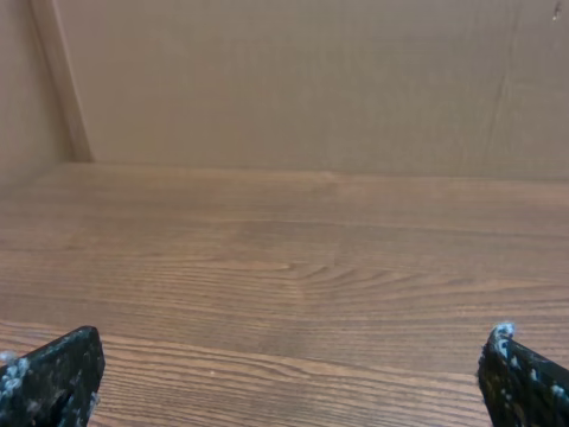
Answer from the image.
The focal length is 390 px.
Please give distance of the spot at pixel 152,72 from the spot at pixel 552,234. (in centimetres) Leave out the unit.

60.6

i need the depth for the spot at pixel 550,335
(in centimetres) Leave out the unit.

30.7

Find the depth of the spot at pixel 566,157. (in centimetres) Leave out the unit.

54.3

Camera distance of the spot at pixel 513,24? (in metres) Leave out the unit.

0.483

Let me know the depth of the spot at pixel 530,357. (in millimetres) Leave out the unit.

76

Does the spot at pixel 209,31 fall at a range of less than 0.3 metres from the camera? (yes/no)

No.

